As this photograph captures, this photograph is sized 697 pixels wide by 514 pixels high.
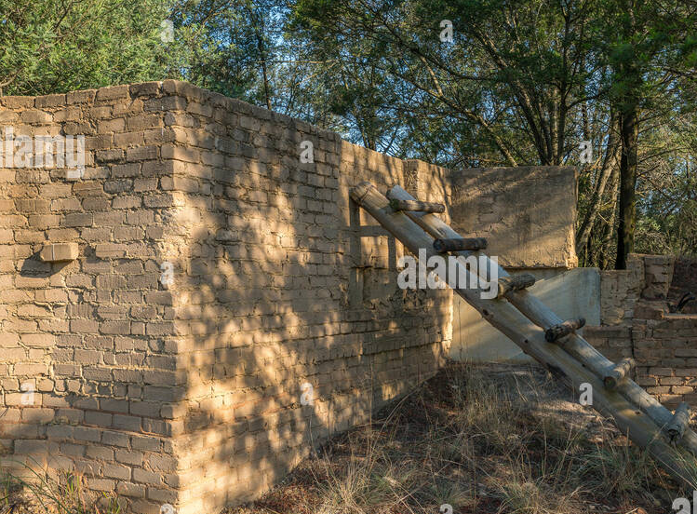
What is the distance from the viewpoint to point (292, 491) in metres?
6.23

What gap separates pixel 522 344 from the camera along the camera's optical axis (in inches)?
261

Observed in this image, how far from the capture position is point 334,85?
1616 centimetres

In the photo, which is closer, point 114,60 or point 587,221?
point 114,60

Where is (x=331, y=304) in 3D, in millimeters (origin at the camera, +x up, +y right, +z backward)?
(-474, -153, -7201)

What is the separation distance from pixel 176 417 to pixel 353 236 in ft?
9.57

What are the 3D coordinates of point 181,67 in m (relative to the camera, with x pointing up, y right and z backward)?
(3.24, -2.82, -13.32)

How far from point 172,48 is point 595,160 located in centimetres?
793

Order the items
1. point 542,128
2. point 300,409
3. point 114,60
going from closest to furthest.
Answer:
point 300,409 → point 114,60 → point 542,128

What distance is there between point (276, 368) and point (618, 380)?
2.99 m

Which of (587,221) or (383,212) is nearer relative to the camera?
(383,212)

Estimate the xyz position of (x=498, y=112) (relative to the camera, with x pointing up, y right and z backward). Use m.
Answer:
(2.92, 3.05, -14.55)

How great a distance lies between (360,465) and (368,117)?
10.3 meters

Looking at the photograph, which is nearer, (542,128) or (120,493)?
(120,493)

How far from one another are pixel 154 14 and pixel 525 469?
351 inches

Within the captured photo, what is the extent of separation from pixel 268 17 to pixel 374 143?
11.7ft

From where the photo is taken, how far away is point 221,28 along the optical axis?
16.3 m

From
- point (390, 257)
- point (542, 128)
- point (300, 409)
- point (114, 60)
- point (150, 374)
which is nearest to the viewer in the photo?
point (150, 374)

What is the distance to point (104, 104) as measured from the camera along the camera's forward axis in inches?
235

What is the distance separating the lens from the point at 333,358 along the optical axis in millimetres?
7196

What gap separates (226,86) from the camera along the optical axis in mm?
15510

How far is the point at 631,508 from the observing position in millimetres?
5661

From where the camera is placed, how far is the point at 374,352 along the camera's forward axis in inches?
308
